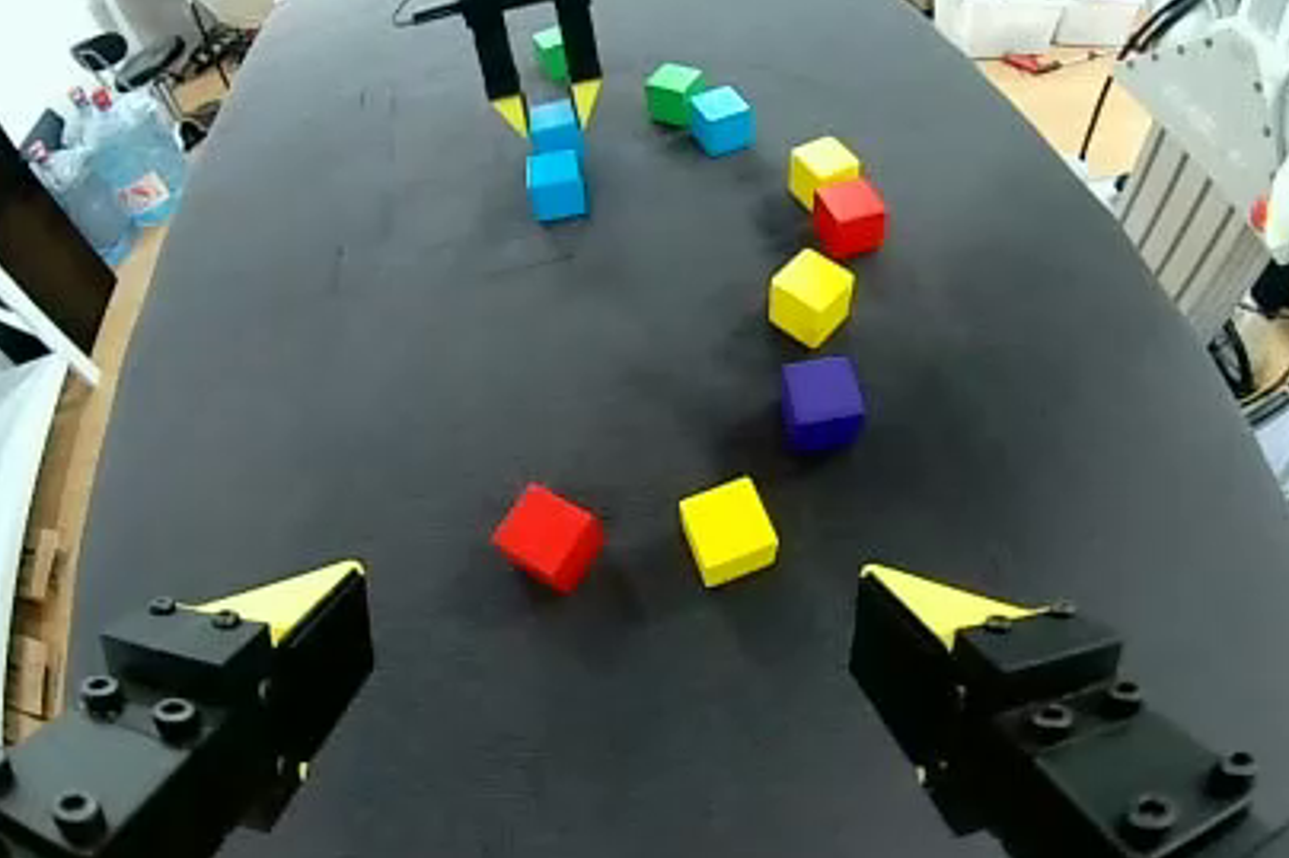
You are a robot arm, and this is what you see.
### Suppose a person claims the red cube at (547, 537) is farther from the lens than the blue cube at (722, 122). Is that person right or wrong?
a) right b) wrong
b)

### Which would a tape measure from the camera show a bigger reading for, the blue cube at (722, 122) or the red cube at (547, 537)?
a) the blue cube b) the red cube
a)

